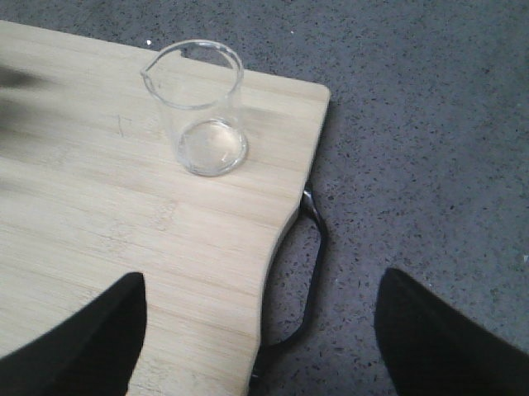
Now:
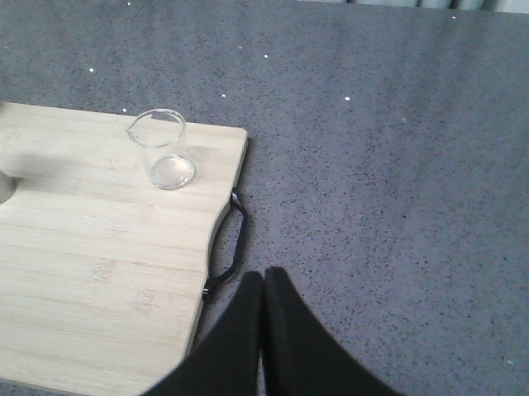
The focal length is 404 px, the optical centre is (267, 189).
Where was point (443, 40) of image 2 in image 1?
out of view
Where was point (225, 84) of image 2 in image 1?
[295, 16]
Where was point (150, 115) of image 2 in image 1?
[183, 51]
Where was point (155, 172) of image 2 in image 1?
[186, 146]
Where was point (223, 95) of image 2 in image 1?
[292, 31]
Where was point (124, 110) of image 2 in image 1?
[148, 42]
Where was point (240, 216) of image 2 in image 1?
[314, 231]
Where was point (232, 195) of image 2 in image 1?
[305, 195]
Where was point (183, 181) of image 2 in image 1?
[227, 165]
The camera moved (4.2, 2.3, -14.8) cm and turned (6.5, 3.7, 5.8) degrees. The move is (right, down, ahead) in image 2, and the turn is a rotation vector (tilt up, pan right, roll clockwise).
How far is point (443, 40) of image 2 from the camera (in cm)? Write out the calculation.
Match in image 1: out of view, so can't triangulate
Depth by eye ~ 58.4 cm
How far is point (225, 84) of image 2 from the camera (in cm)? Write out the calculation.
Match in image 1: (295, 16)
Lens distortion: small
Without the rotation = (295, 16) rotated by (-6.5, -3.7, -5.8) degrees = (254, 67)
Shift in x = 254 - 225 = 29 px
Pixels from centre = 254 - 267 = -13 px
Depth = (focal length * move right - pixels from centre * move ahead) / shift = (404 * 4.2 - (-13) * (-14.8)) / 29 = (1696.8 - 192.4) / 29 = 1504.4 / 29 = 51.9 cm
